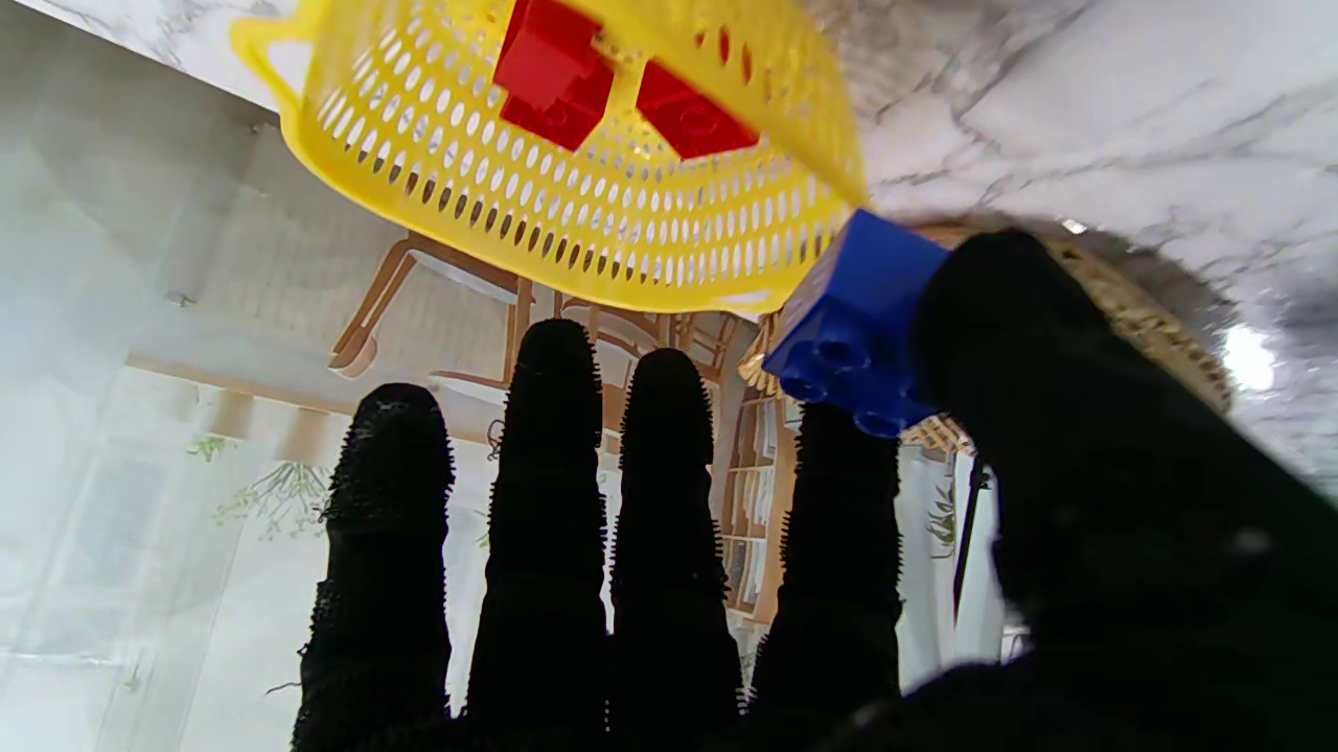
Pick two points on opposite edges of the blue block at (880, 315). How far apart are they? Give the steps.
True size ≈ 2.9 cm
Edge pixels: (838, 406), (919, 236)
Apparent size = sqrt((919 - 838)^2 + (406 - 236)^2) = 188 px
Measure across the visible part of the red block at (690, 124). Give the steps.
True size ≈ 3.8 cm
Edge pixels: (639, 89), (728, 151)
Apparent size = sqrt((728 - 639)^2 + (151 - 89)^2) = 108 px
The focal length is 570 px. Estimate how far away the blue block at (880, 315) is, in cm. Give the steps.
Depth = focal length * true size / apparent size = 570 * 2.9 / 188 = 8.8 cm
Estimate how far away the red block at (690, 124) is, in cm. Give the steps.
Depth = focal length * true size / apparent size = 570 * 3.8 / 108 = 20.1 cm
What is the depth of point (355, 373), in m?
0.55
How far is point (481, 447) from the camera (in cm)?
61.0
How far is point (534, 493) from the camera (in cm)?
9.8
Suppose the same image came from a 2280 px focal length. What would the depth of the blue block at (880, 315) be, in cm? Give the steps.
Depth = focal length * true size / apparent size = 2280 * 2.9 / 188 = 35.2 cm
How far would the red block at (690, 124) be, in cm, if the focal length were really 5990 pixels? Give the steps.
Depth = focal length * true size / apparent size = 5990 * 3.8 / 108 = 210.8 cm
